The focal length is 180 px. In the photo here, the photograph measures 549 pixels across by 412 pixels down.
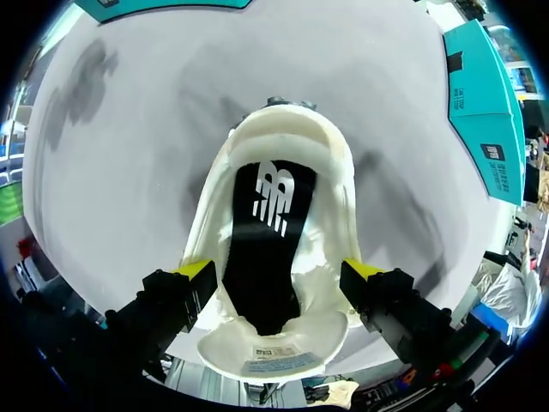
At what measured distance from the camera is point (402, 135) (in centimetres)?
18.4

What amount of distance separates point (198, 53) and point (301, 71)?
0.394 ft

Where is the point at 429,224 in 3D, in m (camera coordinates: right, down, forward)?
(0.241, 0.043, 0.214)

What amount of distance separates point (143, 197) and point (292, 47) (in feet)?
0.787

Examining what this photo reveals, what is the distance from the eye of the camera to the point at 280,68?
0.158 meters

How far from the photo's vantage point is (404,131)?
0.184 meters

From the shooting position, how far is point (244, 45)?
14.8 centimetres

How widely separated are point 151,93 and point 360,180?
0.861ft

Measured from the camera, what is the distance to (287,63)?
15.8cm

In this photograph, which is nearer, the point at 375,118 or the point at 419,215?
the point at 375,118

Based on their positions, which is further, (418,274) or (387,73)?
(418,274)

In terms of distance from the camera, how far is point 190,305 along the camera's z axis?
6.6 cm

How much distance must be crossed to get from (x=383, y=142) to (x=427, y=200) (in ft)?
0.408

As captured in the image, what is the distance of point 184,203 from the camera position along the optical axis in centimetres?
17.3

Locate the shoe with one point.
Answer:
(335,198)

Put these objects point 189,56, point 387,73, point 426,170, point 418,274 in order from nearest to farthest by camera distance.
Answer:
point 189,56, point 387,73, point 426,170, point 418,274

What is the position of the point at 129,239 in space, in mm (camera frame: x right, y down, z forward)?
(-192, 53, 172)

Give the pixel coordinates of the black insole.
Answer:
[268, 233]

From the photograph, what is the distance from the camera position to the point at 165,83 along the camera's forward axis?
14.6cm
